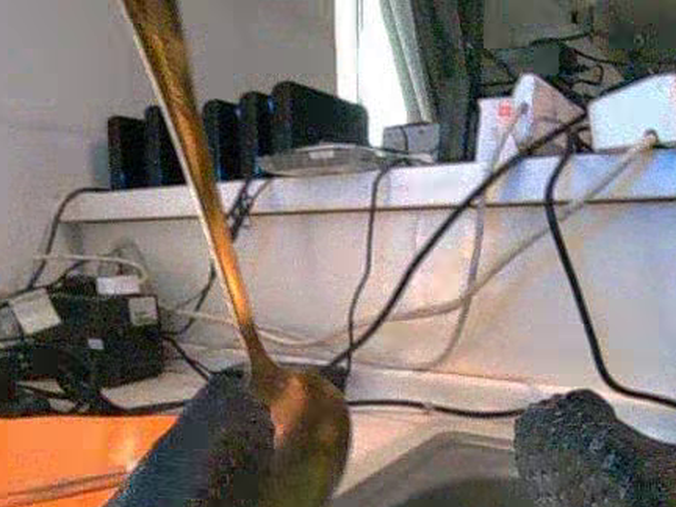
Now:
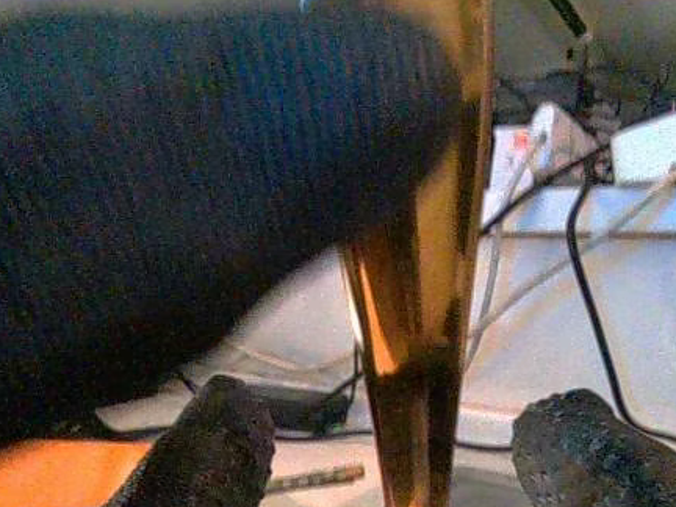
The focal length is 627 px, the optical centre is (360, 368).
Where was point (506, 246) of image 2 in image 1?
[489, 216]
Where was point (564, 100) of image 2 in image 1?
[545, 69]
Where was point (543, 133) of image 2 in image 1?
[524, 103]
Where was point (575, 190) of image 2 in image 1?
[556, 158]
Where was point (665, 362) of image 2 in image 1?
[646, 324]
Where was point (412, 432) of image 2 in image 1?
moved
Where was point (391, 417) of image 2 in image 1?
moved
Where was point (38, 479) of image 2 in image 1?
[45, 450]
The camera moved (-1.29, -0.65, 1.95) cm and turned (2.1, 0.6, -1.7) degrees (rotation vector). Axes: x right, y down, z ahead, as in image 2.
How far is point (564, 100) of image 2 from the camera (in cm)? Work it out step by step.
Same point in image 1: (545, 69)
Lens distortion: small
With the camera's turn undone = (545, 69) rotated by (-2.1, -0.6, 1.7) degrees = (543, 103)
Parallax in x = 543 - 564 = -21 px
Pixels from centre = 543 - 360 = 183 px
Depth = (focal length * move right - pixels from centre * move ahead) / parallax = (627 * (-1.29) - 183 * 1.95) / (-21) = (-808.83 - 356.85) / (-21) = -1165.68 / (-21) = 55.5 cm
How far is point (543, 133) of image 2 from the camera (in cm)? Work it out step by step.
Same point in image 1: (524, 103)
Lens distortion: small
With the camera's turn undone = (524, 103) rotated by (-2.1, -0.6, 1.7) degrees = (522, 135)
Parallax in x = 522 - 543 = -21 px
Pixels from centre = 522 - 360 = 162 px
Depth = (focal length * move right - pixels from centre * move ahead) / parallax = (627 * (-1.29) - 162 * 1.95) / (-21) = (-808.83 - 315.9) / (-21) = -1124.73 / (-21) = 53.6 cm
